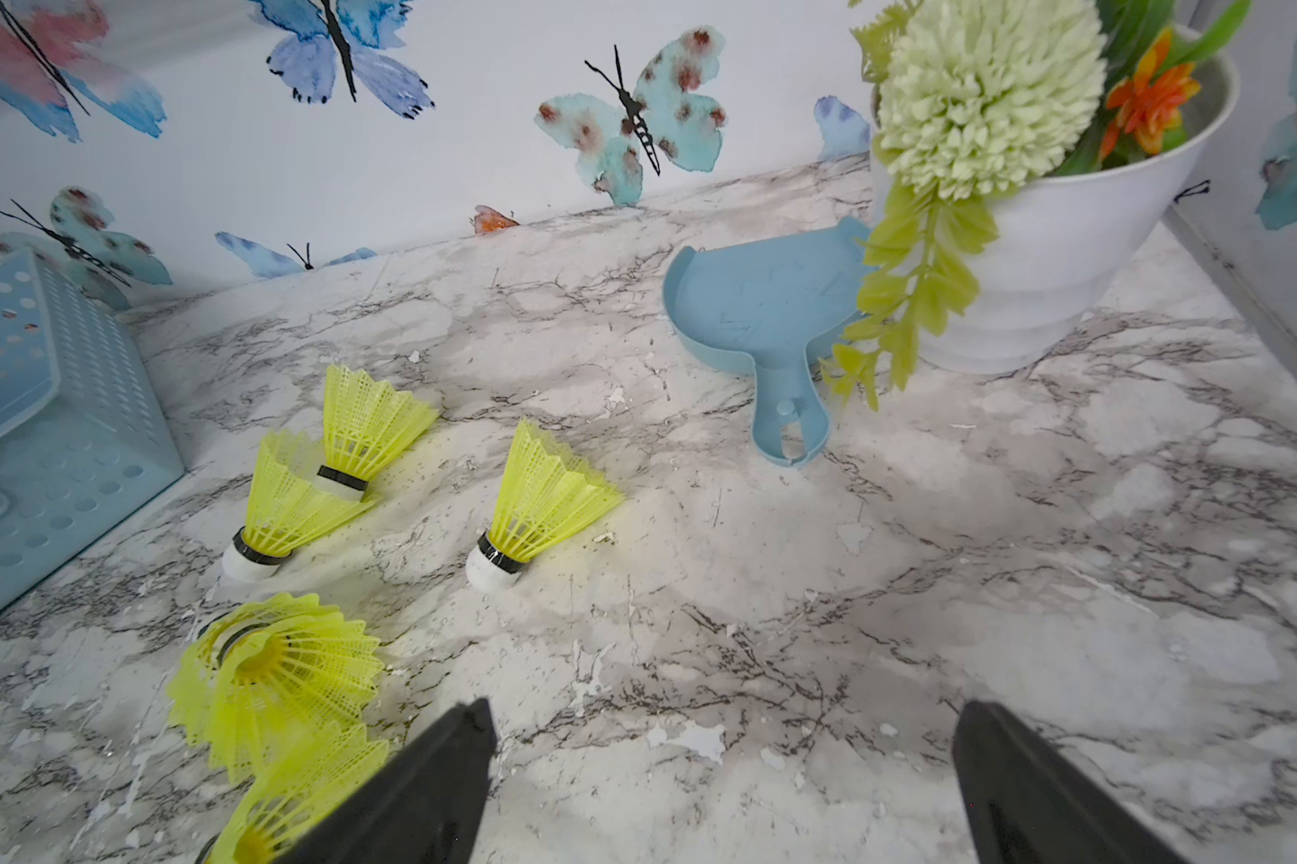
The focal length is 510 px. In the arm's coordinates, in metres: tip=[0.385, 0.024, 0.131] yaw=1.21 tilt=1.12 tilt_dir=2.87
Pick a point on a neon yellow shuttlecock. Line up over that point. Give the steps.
Neon yellow shuttlecock: at (296, 513)
Going straight down, the gripper lands at: (771, 801)
Gap right in the picture ≈ -0.246 m
Gap up in the picture ≈ 0.122 m
Picture right, in the arm's axes = (cos(yaw), sin(yaw)) = (cos(1.21), sin(1.21)) = (0.353, 0.936)
Picture up, in the arm's axes = (-sin(yaw), cos(yaw)) = (-0.936, 0.353)
Move = gap right * picture right + gap up * picture up = -0.246 * (0.353, 0.936) + 0.122 * (-0.936, 0.353) = (-0.201, -0.187) m
Goal = tip + move = (0.385, 0.024) + (-0.201, -0.187) = (0.184, -0.163) m
Distance to move = sqrt((-0.201)^2 + (-0.187)^2) = 0.275 m
Lined up before the move (within 0.02 m)? 0.275 >= 0.02, so no
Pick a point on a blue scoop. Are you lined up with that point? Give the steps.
Blue scoop: at (759, 299)
Going straight down, the gripper lands at: (771, 801)
Gap right in the picture ≈ 0.011 m (measured in the arm's xy plane; from this camera angle, the point appears left of the landing spot)
Gap up in the picture ≈ 0.261 m
Picture right, in the arm's axes = (cos(yaw), sin(yaw)) = (cos(1.21), sin(1.21)) = (0.353, 0.936)
Picture up, in the arm's axes = (-sin(yaw), cos(yaw)) = (-0.936, 0.353)
Move = gap right * picture right + gap up * picture up = 0.011 * (0.353, 0.936) + 0.261 * (-0.936, 0.353) = (-0.240, 0.102) m
Goal = tip + move = (0.385, 0.024) + (-0.240, 0.102) = (0.145, 0.126) m
Distance to move = sqrt((-0.240)^2 + 0.102^2) = 0.261 m
Lined up (within 0.02 m)? 0.261 >= 0.02, so no
